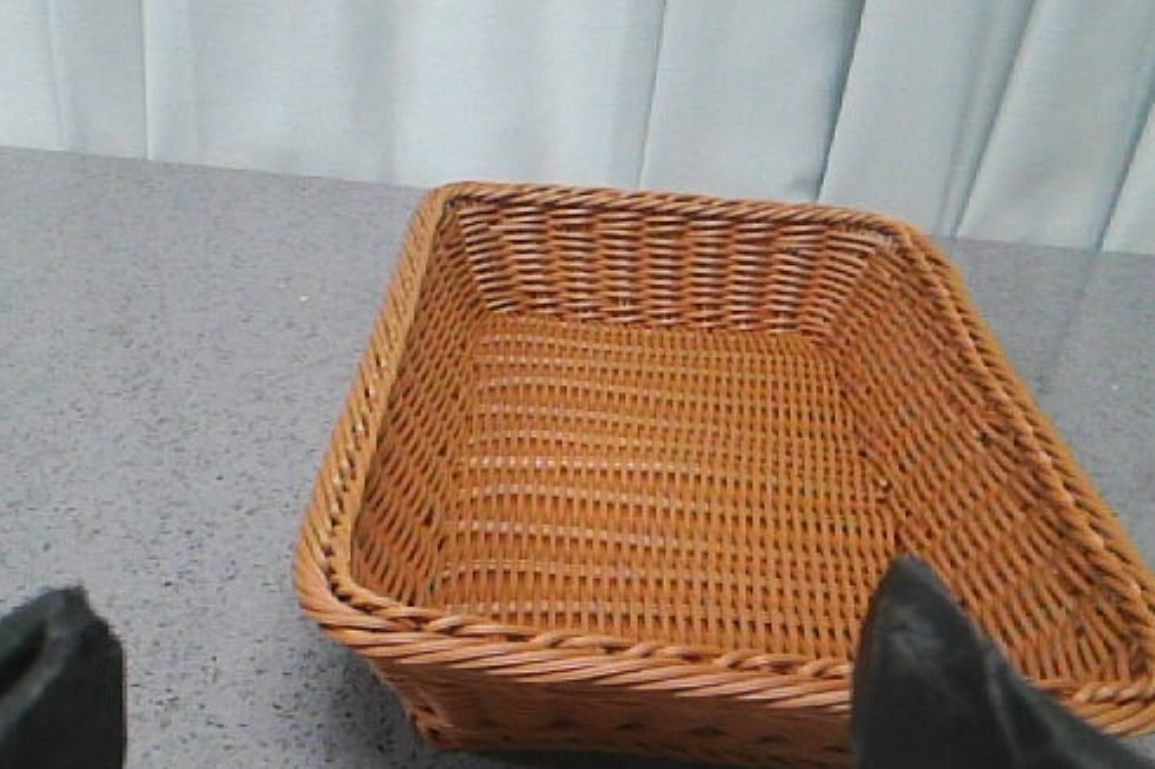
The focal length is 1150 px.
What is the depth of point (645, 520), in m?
0.432
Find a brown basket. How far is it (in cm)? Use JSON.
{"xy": [706, 504], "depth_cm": 44.6}
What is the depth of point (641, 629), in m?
0.381
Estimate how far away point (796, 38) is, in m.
0.689
